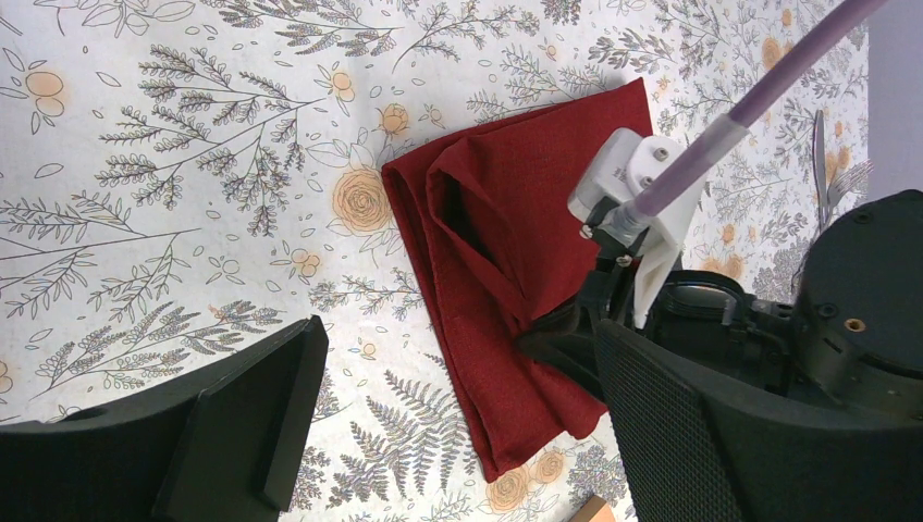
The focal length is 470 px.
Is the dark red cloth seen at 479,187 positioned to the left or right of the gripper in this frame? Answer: Right.
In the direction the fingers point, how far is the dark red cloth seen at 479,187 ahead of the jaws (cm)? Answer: 15.2cm.
